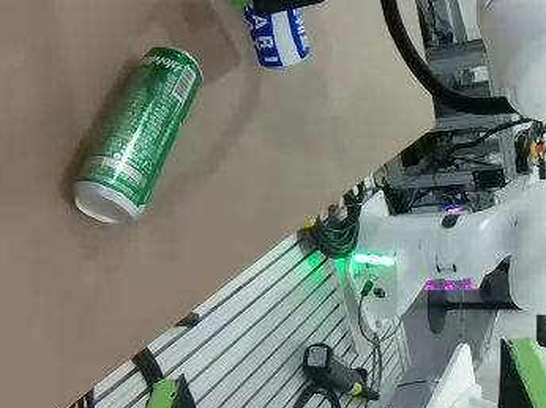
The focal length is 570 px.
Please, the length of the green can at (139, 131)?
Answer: 14.0 cm
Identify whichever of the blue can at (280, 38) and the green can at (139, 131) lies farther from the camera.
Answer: the blue can
